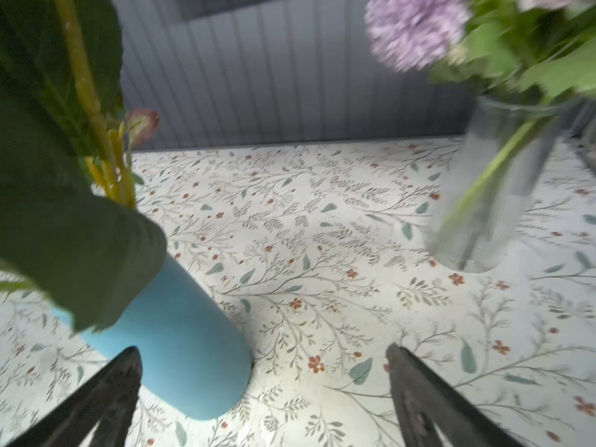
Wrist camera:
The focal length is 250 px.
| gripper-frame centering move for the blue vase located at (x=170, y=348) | 72mm left; 83mm down |
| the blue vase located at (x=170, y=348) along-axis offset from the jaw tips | 69mm |
